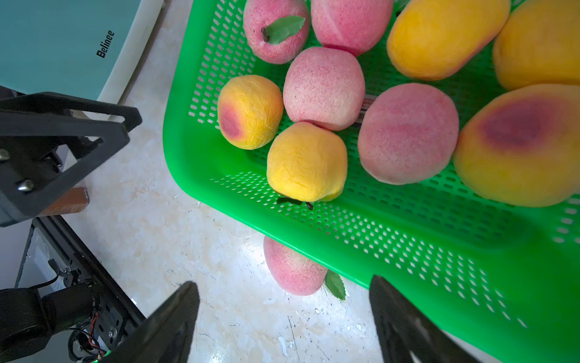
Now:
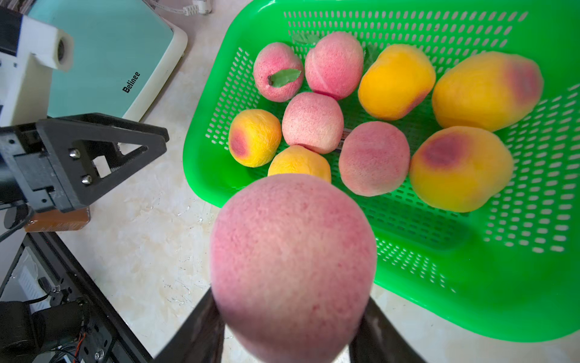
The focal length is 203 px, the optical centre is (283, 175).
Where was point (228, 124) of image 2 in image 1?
[216, 96]
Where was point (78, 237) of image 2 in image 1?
[80, 219]
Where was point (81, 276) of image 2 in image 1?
[88, 257]
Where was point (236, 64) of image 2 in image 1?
[219, 15]
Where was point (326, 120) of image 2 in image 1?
[342, 86]
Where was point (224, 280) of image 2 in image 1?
moved
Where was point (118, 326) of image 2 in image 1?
[127, 306]
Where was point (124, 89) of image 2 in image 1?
[98, 53]
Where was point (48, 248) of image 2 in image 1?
[55, 229]
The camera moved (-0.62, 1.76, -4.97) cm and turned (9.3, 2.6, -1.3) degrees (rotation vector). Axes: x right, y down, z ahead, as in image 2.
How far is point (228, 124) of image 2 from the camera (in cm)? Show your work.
In image 1: (216, 96)
Lens distortion: small, but non-square pixels can throw off triangulation
Estimated depth ≈ 29.3 cm
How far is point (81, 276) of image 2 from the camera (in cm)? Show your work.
In image 1: (88, 257)
Lens distortion: small, but non-square pixels can throw off triangulation
Estimated depth ≈ 42.1 cm
